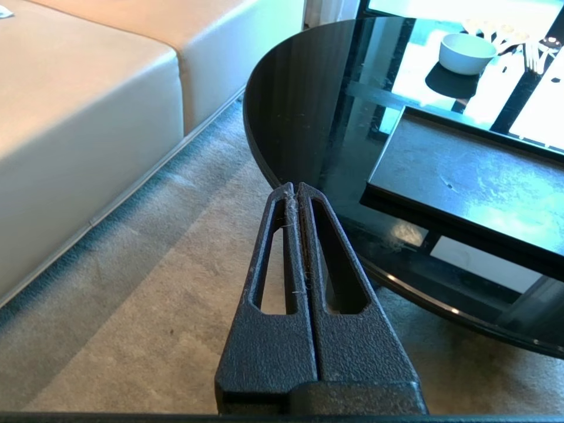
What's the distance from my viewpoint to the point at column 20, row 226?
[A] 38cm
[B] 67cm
[B]
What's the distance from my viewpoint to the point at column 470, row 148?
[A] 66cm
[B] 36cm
[A]
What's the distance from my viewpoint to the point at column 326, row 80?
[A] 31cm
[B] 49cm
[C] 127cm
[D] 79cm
[D]
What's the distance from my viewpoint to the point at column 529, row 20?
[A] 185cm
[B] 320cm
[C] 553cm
[A]
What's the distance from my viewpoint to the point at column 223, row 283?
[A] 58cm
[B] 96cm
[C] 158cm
[B]
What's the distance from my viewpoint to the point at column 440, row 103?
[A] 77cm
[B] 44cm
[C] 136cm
[A]
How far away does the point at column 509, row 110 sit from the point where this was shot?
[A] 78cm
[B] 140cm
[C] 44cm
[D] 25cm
[A]
